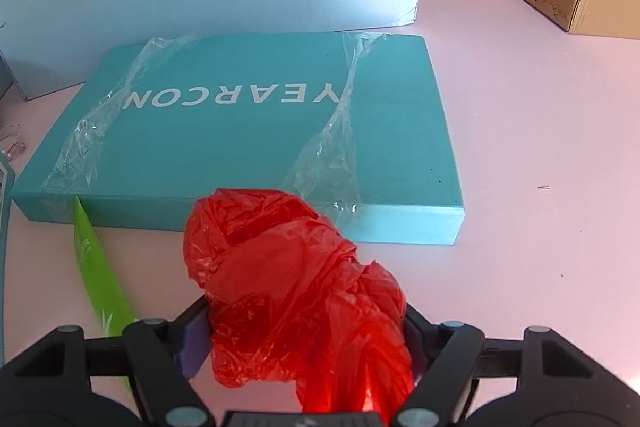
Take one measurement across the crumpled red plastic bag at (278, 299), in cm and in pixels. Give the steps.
Actual size ≈ 5.9 cm
Endpoints: (204, 290), (405, 316)
Size in the image = sqrt((405 - 204)^2 + (316 - 290)^2) = 203 px
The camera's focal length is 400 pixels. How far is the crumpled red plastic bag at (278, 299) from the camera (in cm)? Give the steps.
Depth = focal length * actual size / size in the image = 400 * 5.9 / 203 = 11.6 cm
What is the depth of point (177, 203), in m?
0.219
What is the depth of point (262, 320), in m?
0.109
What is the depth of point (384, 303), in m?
0.108
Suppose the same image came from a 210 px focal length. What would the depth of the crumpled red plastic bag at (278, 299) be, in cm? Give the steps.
Depth = focal length * actual size / size in the image = 210 * 5.9 / 203 = 6.1 cm
